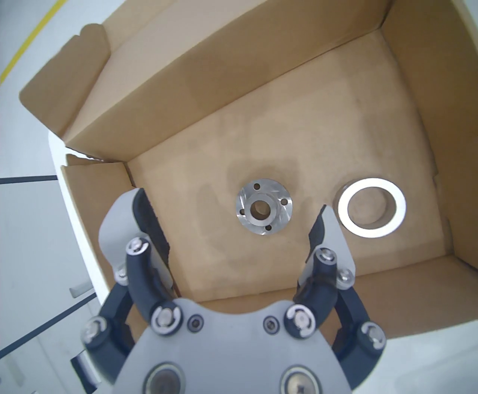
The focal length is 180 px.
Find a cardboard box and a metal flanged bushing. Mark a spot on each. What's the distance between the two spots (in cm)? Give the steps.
Cardboard box: at (201, 99), depth ≈ 16.3 cm
Metal flanged bushing: at (263, 203), depth ≈ 17.9 cm
Gap in the image plane ≈ 11.3 cm
Depth gap = 17.9 − 16.3 = 1.6 cm
Straight-line distance = √(gap in the image plane² + depth gap²) = √(11.3² + 1.6²) = 11.4 cm
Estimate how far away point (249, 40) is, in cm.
12.3
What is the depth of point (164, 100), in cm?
15.4
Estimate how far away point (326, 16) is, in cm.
11.4
